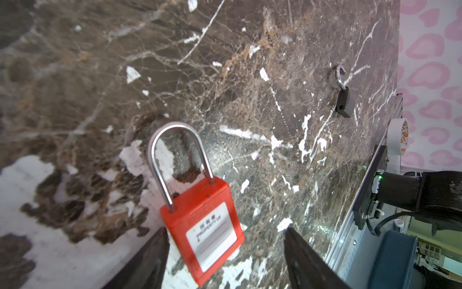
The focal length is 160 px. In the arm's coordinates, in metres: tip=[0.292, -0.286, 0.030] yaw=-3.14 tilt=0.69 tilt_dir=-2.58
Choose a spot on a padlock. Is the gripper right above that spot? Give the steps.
Padlock: pixel (199, 216)
Spot straight below the gripper: (219, 234)
Error right in the image ≈ -0.012 m
Error up in the image ≈ 0.015 m
Image right, in the arm's axes = (cos(yaw), sin(yaw)) = (cos(-3.14), sin(-3.14)) = (-1.000, -0.002)
Image up, in the arm's axes = (-sin(yaw), cos(yaw)) = (0.002, -1.000)
Move = error right · image right + error up · image up = -0.012 · (-1.000, -0.002) + 0.015 · (0.002, -1.000) = (0.012, -0.015) m
Goal = tip + move = (0.292, -0.286) + (0.012, -0.015) = (0.304, -0.301) m
Distance to move = √(0.012² + (-0.015)²) = 0.019 m
Lined up (within 0.02 m)? 0.019 < 0.02, so yes
